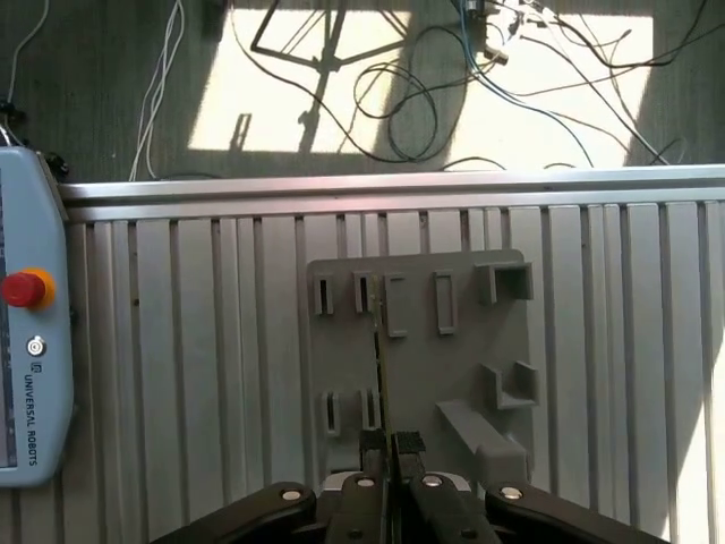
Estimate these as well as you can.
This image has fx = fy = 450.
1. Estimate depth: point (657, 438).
Around 437 mm.
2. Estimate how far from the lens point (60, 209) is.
The depth is 395 mm.
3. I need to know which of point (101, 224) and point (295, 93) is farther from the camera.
Point (295, 93) is the more distant one.
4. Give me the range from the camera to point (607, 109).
1294 mm, roughly.
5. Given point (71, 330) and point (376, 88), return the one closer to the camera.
Point (71, 330) is in front.
